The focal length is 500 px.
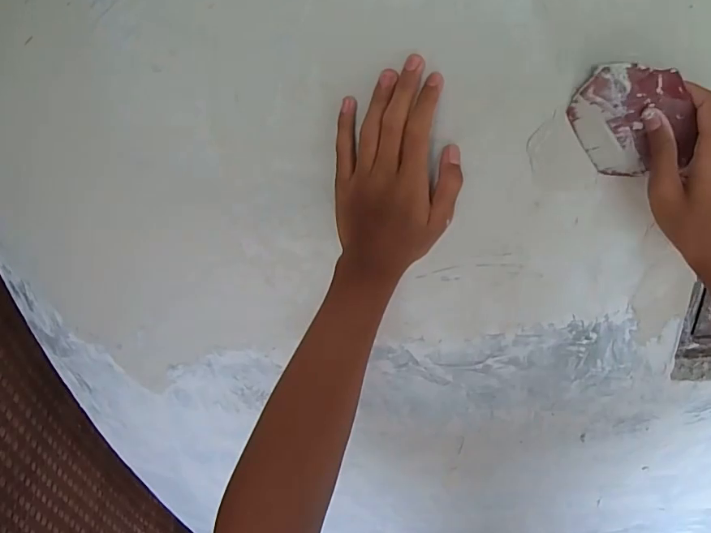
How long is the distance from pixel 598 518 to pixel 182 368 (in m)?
0.698

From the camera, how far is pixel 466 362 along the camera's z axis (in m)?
0.513

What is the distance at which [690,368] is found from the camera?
1.558 feet

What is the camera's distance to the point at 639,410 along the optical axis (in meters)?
0.508

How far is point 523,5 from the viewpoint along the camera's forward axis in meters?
0.305

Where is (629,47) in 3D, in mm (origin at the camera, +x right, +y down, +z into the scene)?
(192, -165, 301)

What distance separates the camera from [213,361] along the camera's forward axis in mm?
599

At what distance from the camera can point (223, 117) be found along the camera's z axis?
1.355 ft

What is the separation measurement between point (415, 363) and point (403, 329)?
52mm

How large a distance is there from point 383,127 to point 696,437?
57.2 centimetres

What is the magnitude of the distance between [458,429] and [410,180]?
1.147 feet

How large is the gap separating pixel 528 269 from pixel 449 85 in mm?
185

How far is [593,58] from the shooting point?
0.312 meters

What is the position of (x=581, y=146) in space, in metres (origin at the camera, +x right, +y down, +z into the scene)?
(0.174, -0.096, 0.354)

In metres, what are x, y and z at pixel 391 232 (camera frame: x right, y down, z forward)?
(0.028, -0.026, 0.386)

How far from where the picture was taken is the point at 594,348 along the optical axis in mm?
466

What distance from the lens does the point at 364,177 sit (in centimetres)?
38.5

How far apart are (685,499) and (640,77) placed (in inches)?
28.53
